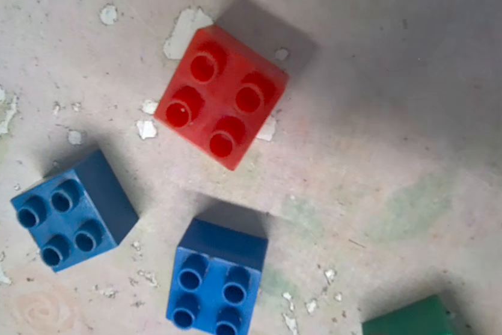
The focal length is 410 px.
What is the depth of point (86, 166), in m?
0.152
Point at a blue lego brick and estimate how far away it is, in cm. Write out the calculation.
Pixel: (76, 212)
Edges: (54, 176), (99, 253)
Size in pixels = √((99 − 54)² + (253 − 176)²) = 89 px
True size ≈ 3.1 cm
Depth = focal length × true size / size in pixels = 410 × 3.1 / 89 = 14.3 cm
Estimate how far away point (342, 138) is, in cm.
14.4
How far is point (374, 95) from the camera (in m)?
0.138
